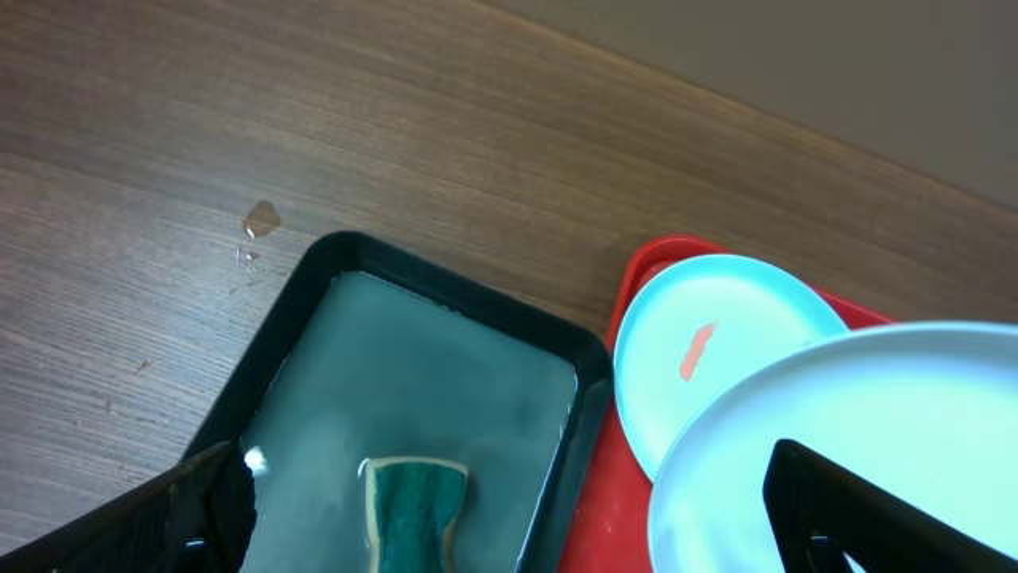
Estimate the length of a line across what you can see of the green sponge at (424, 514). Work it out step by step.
Real size ≈ 4.7 cm
Edges: (366, 514), (457, 514)
Size in the image = 457 − 366 = 91 px
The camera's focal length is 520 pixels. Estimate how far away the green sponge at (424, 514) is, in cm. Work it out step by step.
Distance = focal length × real size / size in the image = 520 × 4.7 / 91 = 26.9 cm
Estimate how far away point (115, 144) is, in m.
0.33
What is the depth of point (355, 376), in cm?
30.4
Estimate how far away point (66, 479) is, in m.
0.26
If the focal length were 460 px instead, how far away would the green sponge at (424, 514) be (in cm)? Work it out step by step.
Distance = focal length × real size / size in the image = 460 × 4.7 / 91 = 23.8 cm
